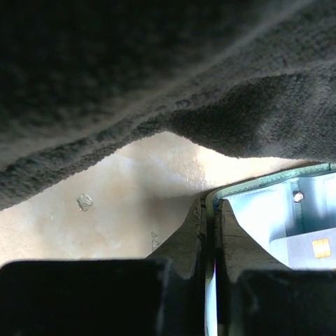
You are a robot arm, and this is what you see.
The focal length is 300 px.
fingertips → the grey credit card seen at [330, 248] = 0.06 metres
